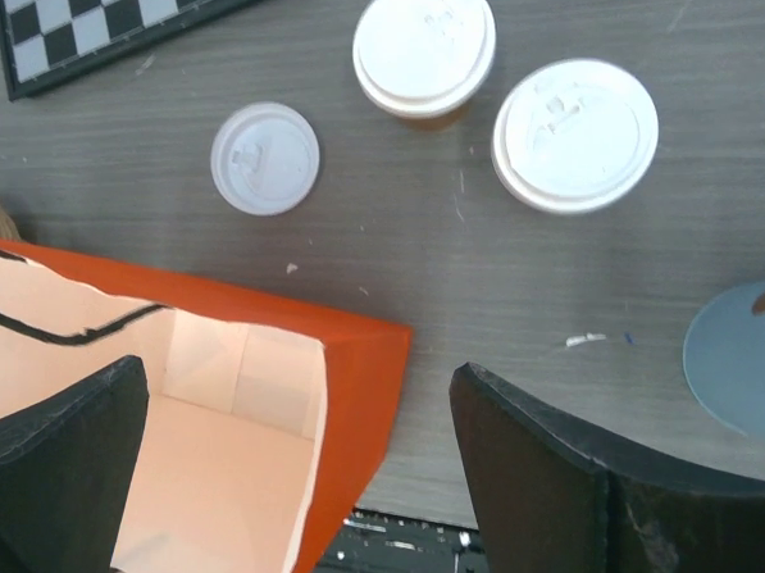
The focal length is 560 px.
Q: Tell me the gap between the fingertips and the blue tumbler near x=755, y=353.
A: Estimated at 27.2 cm.
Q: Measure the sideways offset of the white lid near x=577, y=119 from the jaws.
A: 15.8 cm right or so.
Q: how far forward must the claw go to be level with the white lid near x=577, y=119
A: The white lid near x=577, y=119 is 20.2 cm ahead.
